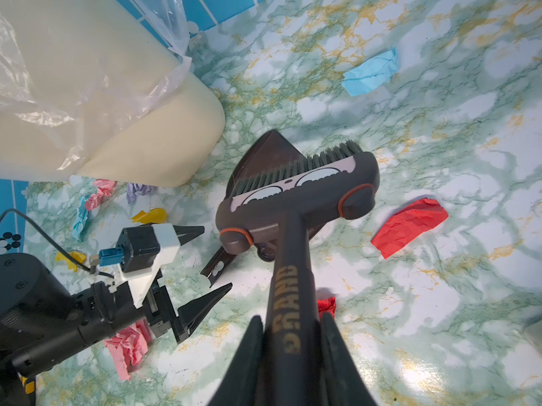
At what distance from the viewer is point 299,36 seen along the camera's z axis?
1.205ft

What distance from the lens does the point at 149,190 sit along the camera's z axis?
466 mm

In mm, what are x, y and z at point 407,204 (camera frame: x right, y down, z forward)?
(174, 1, 279)

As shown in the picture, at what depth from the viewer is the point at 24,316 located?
0.660 feet

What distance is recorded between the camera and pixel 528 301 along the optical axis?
22.3 centimetres

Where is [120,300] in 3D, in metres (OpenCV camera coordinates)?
(-0.168, 0.102, 0.271)

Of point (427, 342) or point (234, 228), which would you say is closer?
point (234, 228)

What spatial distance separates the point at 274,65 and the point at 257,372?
41.2 cm

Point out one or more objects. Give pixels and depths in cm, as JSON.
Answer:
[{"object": "brush", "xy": [295, 189], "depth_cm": 16.6}]

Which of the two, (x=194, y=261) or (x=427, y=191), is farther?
(x=194, y=261)

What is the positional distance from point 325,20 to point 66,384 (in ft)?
2.691

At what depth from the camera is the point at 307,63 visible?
357 millimetres

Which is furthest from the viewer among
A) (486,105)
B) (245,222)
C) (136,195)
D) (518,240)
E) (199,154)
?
(136,195)

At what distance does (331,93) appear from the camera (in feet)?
1.099

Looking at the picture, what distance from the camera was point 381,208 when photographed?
11.45 inches

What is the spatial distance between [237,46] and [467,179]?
417 millimetres

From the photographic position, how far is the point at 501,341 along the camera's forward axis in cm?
23.0

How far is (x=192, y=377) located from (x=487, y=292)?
43.1cm
